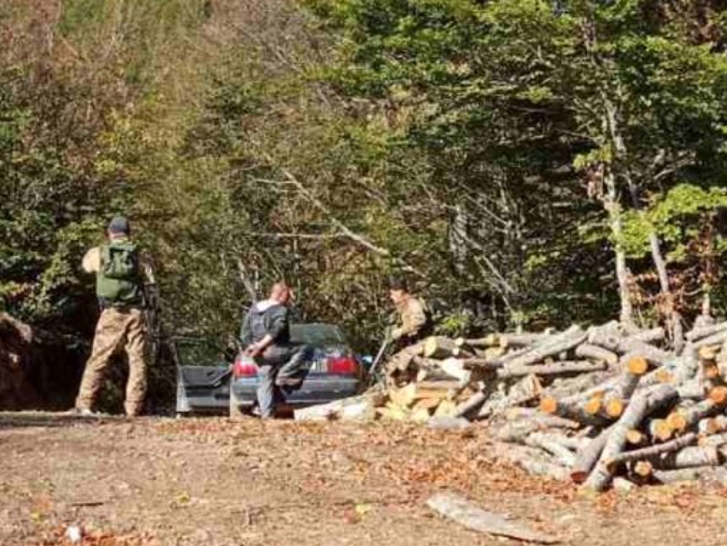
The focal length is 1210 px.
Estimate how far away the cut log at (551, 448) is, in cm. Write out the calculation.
Edges: (526, 436), (576, 465)
Physical size: about 43.3 cm
Size in pixels = sqrt((576 - 526)^2 + (465 - 436)^2) = 58 px
Distance = focal length * physical size / size in pixels = 1210 * 43.3 / 58 = 903.3 cm
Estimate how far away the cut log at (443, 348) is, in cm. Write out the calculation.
Edges: (423, 347), (459, 347)
Physical size: about 37.7 cm
Size in pixels = 459 - 423 = 36 px
Distance = focal length * physical size / size in pixels = 1210 * 37.7 / 36 = 1267.1 cm
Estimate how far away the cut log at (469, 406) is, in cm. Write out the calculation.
Edges: (455, 417), (486, 393)
Physical size: about 38.2 cm
Size in pixels = sqrt((486 - 455)^2 + (417 - 393)^2) = 39 px
Distance = focal length * physical size / size in pixels = 1210 * 38.2 / 39 = 1185.2 cm
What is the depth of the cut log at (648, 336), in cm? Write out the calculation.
Edges: (631, 336), (664, 329)
Physical size: about 33.9 cm
Size in pixels = sqrt((664 - 631)^2 + (336 - 329)^2) = 34 px
Distance = focal length * physical size / size in pixels = 1210 * 33.9 / 34 = 1206.4 cm
